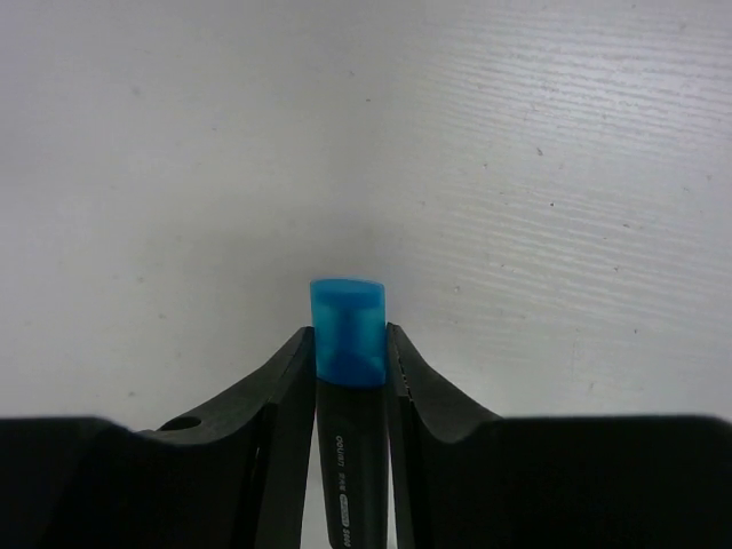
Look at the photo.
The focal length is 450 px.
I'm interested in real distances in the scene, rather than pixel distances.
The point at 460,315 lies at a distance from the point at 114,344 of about 0.172 m.
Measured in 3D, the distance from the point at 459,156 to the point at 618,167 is 0.063 m.
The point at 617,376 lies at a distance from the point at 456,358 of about 0.069 m.
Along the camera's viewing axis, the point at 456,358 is 0.204 m out.
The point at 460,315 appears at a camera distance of 0.199 m.
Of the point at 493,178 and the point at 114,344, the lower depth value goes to the point at 493,178.
